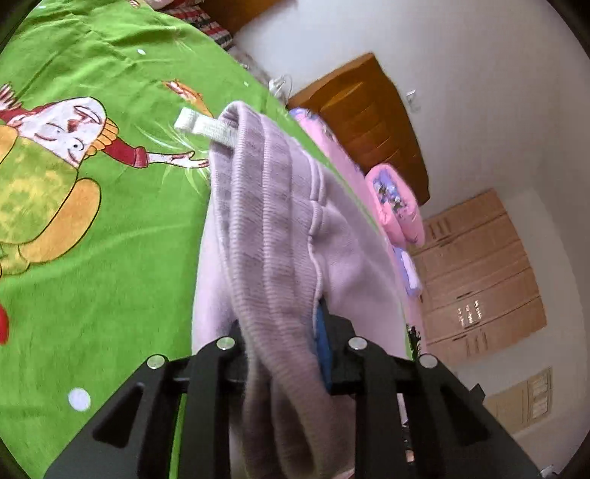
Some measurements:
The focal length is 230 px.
In camera coordinates, the spot at (330, 126) has a depth of 1.5 m.
From the lens, the spot at (385, 195) is about 1.6 m away.
Measured from the camera, the spot at (395, 242) is 1.7 m away.
The distance from the camera to the spot at (487, 304) is 2.0 m.
The distance from the camera to the spot at (270, 111) comes out to 0.4 m.
The vector from the spot at (273, 272) to the spot at (270, 111) has a length of 0.4 m.
A string stretched from the spot at (480, 261) to the spot at (330, 126) would measure 2.4 m.
